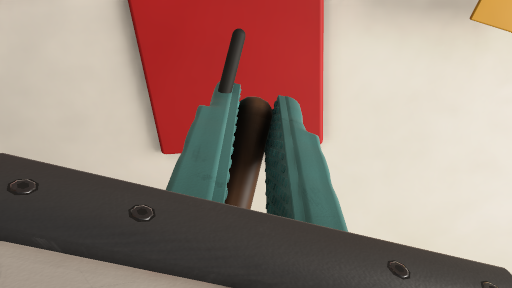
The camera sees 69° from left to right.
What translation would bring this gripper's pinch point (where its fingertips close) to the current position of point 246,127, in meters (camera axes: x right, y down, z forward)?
(-0.003, 0.009, -0.017)

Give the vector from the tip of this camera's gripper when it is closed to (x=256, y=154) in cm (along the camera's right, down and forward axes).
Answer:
(0.2, 2.1, -1.6)

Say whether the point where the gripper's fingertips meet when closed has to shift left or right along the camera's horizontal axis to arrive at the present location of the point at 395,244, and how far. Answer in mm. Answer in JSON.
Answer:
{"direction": "right", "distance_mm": 31}

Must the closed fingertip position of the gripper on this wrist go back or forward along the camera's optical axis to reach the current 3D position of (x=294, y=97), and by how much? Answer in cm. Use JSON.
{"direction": "forward", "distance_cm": 19.8}

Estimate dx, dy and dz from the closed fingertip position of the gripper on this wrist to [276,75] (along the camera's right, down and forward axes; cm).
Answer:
(2.2, -5.2, 18.7)

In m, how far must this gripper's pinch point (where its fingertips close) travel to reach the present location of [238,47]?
0.034

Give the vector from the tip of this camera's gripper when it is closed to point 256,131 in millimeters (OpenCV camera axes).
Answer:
(2, 11, -16)

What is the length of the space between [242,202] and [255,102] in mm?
45

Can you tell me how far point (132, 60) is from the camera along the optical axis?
0.377 metres

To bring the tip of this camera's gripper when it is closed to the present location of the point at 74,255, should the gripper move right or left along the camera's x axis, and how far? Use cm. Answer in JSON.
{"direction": "left", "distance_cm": 2.7}

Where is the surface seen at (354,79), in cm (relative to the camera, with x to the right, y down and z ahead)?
(10.1, -6.6, 38.3)

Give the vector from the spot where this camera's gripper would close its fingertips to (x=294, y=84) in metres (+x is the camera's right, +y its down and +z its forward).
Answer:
(0.040, -0.044, 0.191)

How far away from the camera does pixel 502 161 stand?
1.398ft

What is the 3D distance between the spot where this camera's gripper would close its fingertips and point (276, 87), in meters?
0.199

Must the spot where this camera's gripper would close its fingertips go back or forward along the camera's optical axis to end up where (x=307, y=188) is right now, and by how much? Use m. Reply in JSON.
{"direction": "back", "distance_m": 0.075}

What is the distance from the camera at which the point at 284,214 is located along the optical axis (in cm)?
10.6

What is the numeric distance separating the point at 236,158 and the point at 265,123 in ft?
0.068

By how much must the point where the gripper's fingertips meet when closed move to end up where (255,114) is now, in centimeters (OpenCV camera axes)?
(0.1, 0.3, -1.6)

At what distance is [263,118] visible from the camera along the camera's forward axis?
170mm
